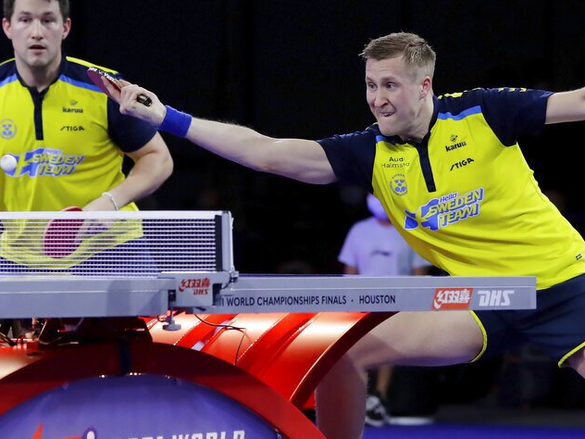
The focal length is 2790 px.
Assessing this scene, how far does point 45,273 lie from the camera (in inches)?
317

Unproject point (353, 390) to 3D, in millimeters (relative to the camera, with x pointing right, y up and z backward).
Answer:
(195, -550, -8977)

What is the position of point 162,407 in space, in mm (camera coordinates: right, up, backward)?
(-312, -450, -6696)

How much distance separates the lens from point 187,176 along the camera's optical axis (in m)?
26.7

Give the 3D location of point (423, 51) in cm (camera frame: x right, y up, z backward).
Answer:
(44, 56, -931)

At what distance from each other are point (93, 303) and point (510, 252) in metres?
3.67

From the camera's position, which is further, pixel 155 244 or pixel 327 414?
pixel 327 414

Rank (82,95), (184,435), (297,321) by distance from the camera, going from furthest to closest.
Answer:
(82,95) → (297,321) → (184,435)

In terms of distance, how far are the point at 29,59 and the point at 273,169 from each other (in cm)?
152

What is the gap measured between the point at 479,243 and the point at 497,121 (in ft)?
1.49

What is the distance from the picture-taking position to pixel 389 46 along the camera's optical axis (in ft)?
30.0

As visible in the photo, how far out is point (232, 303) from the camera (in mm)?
6485

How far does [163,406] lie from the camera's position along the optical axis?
6696 mm

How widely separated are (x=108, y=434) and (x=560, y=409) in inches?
644

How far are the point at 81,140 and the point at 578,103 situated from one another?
8.15 ft

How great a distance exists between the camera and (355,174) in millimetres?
9649

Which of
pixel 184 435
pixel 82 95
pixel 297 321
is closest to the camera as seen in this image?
pixel 184 435

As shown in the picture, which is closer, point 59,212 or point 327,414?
point 59,212

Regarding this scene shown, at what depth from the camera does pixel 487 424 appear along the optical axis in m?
20.3

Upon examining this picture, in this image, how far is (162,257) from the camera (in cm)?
720

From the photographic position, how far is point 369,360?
29.9 feet

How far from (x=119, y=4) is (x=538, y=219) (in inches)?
680

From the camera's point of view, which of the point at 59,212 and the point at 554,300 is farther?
the point at 554,300
